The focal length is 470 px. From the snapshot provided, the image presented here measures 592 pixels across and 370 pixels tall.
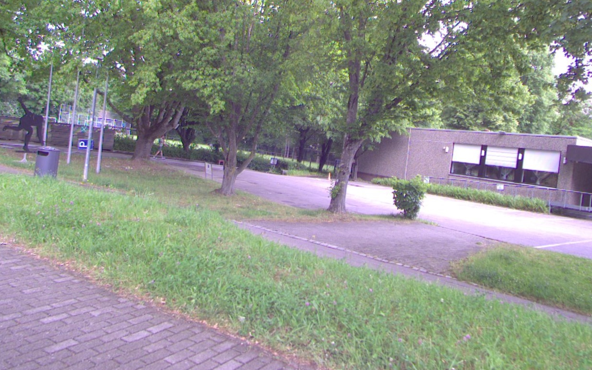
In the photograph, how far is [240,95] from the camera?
1652 cm

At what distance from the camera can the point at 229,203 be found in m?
15.0

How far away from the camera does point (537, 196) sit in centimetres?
2816

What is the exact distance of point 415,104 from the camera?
13.2 m

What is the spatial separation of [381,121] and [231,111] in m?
4.69

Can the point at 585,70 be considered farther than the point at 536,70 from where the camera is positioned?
No

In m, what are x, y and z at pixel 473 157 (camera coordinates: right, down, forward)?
(12.09, -1.83, 31.89)

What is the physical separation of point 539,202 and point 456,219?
9.66 metres

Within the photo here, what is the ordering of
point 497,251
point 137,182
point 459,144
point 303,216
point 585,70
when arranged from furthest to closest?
point 459,144 → point 137,182 → point 303,216 → point 497,251 → point 585,70

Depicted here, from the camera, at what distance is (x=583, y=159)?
2555cm

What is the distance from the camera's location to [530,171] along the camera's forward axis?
113ft

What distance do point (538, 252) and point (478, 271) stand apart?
4452mm

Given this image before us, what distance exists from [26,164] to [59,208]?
13885 mm

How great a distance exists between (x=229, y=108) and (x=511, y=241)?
9.38 meters

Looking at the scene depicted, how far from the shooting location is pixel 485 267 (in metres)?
10.1

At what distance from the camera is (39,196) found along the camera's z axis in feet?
20.9

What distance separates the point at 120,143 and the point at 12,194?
31604 mm

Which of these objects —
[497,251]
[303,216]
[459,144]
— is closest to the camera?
[497,251]

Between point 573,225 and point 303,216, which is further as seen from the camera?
point 573,225

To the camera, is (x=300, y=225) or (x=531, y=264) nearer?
(x=531, y=264)

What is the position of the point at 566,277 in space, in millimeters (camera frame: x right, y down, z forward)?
(5881, 1915, 10259)

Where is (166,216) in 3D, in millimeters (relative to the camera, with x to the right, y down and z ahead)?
(-1868, 437, 6975)

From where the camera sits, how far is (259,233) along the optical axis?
1097 centimetres
